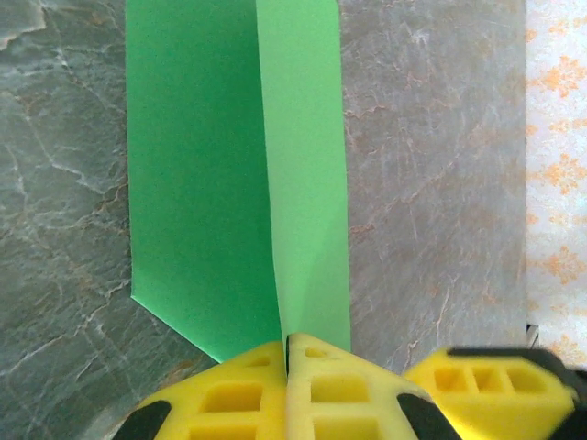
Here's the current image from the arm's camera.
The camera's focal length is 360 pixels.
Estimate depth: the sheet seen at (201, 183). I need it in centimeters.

9.5 cm

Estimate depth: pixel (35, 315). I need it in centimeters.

7.8 cm

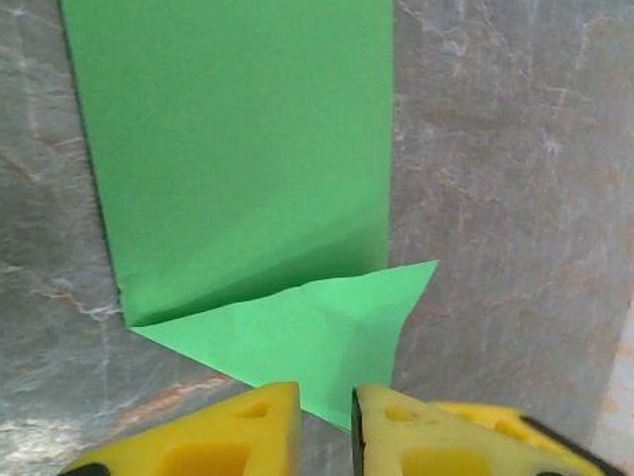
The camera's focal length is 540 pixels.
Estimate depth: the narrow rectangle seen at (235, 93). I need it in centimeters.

13.5 cm

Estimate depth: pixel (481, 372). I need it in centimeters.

29.7 cm

